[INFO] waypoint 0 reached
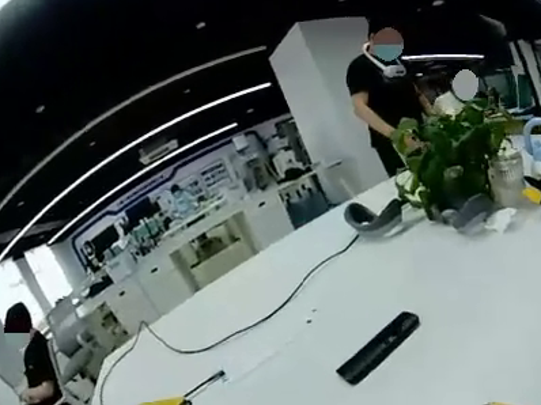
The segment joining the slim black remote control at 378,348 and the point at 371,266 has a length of 0.26 meters.
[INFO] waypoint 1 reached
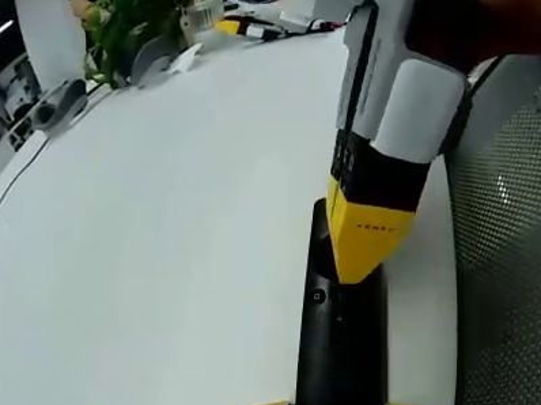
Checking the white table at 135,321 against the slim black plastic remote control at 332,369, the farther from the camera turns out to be the white table.
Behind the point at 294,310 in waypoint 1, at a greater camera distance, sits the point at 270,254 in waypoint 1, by 0.03 meters.
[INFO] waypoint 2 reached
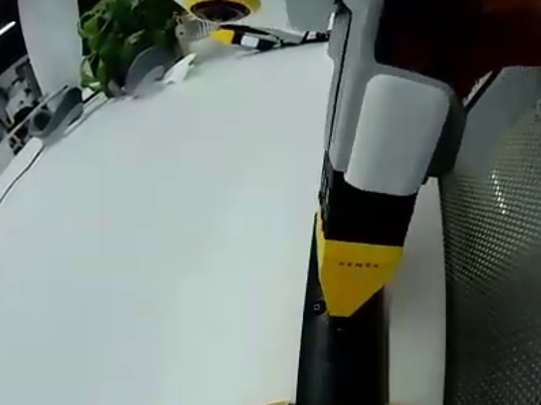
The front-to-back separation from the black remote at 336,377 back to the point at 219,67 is 0.40 meters.
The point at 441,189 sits 0.19 meters from the camera.
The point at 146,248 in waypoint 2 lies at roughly 0.20 meters from the camera.
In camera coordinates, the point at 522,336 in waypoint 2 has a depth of 0.08 meters.
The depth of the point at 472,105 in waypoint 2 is 0.19 meters.
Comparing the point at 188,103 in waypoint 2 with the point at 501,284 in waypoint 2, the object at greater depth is the point at 188,103 in waypoint 2.
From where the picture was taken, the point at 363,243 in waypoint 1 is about 0.10 meters away.
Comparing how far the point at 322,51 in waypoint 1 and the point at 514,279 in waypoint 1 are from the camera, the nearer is the point at 514,279 in waypoint 1.
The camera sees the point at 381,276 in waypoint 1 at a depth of 0.14 meters.
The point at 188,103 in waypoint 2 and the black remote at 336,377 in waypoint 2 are 0.39 meters apart.
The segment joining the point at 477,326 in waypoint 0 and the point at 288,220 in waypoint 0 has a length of 2.33 meters.
